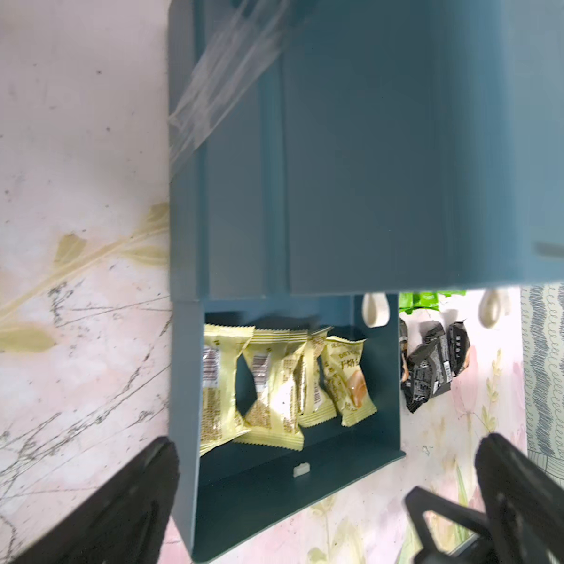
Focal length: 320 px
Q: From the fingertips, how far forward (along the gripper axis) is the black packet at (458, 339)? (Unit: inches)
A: The black packet at (458, 339) is 11.7 in ahead.
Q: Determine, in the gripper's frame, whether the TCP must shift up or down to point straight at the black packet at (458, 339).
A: Move the gripper down.
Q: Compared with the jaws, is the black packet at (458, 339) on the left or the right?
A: Right, I think.
